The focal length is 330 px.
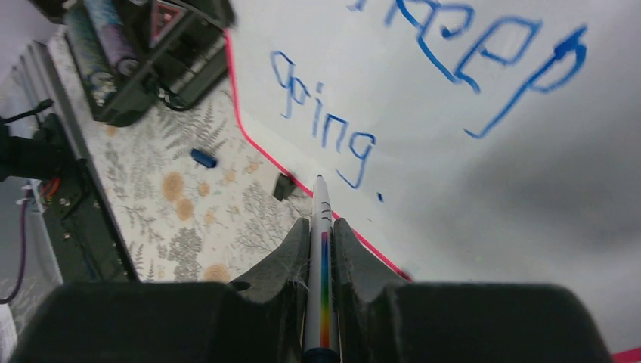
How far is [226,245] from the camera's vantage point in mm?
392

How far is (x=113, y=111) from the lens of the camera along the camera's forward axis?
17.60 inches

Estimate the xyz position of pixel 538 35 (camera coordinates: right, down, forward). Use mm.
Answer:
(82, -58, 124)

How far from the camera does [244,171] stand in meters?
0.397

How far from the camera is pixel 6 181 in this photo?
620mm

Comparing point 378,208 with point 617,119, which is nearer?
point 617,119

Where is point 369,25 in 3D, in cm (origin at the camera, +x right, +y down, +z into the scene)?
(2.5, -8.6, 17.5)

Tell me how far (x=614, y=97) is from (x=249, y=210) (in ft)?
1.104

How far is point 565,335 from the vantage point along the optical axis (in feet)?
0.101

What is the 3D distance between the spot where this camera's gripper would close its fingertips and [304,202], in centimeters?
21.0

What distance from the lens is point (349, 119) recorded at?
0.225 metres

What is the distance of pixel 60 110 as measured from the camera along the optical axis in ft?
1.903

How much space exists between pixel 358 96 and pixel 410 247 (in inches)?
4.86

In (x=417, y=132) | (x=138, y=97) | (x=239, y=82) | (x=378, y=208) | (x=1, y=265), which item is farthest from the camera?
(x=1, y=265)

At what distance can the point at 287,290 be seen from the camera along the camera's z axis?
0.073 m

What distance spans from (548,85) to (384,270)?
106mm

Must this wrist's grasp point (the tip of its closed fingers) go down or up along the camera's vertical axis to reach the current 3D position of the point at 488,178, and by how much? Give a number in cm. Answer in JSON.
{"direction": "up", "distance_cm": 2.2}

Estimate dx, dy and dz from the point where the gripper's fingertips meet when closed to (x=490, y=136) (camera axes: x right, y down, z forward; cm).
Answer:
(8.2, -4.2, 0.9)

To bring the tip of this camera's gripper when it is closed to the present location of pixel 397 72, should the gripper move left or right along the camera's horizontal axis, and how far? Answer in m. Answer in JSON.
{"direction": "right", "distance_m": 0.041}

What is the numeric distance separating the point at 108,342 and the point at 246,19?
26.3cm

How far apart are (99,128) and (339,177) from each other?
1.529 ft

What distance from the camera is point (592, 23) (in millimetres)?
111

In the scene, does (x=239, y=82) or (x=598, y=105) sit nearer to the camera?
(x=598, y=105)

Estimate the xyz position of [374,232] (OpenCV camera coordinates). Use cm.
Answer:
(4.4, 4.1, 28.1)

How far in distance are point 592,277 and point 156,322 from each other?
19.6 cm

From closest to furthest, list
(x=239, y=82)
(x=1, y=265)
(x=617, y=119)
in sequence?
(x=617, y=119) < (x=239, y=82) < (x=1, y=265)

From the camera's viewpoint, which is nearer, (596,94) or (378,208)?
(596,94)
